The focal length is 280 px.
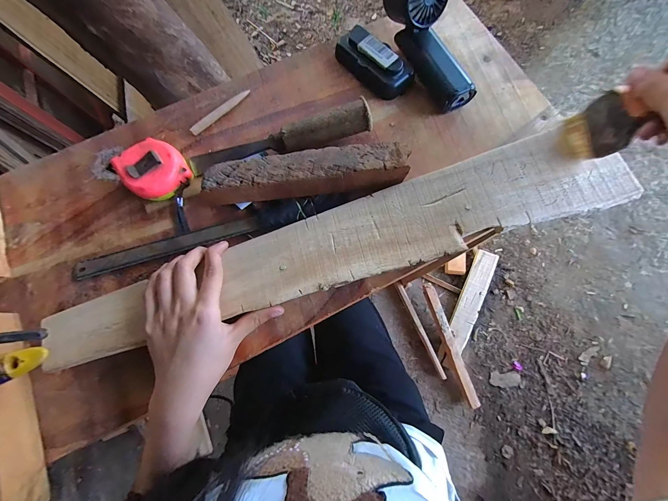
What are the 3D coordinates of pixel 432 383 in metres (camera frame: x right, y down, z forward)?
(0.376, 0.511, 1.080)

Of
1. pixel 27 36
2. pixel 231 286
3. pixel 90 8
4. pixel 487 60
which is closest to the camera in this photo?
pixel 231 286

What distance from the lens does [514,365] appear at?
1.091 m

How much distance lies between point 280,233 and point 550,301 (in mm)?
1261

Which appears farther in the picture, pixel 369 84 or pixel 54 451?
pixel 369 84

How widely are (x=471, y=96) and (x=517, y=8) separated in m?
1.703

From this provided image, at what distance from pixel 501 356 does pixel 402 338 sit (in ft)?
1.262

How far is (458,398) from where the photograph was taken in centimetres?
107.8

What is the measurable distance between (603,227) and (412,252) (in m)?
1.345

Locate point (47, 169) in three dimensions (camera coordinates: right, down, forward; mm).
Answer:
(-344, -97, 338)

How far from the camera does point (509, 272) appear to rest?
1.177 meters

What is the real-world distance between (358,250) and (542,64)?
1687 mm

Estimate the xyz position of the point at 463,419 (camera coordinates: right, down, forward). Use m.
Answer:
(0.487, 0.636, 1.059)

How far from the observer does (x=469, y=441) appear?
1040 millimetres

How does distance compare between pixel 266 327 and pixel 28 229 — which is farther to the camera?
pixel 28 229

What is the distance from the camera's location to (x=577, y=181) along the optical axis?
0.303 meters

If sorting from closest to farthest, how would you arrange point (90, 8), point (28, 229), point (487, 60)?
point (28, 229), point (487, 60), point (90, 8)

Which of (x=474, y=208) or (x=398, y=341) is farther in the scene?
(x=398, y=341)

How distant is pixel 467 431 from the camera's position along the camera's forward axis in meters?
1.050

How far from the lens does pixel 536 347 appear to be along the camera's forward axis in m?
1.101

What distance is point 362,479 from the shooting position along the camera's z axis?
212 millimetres

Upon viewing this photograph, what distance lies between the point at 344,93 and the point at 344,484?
40.7 centimetres

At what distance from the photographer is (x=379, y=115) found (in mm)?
351
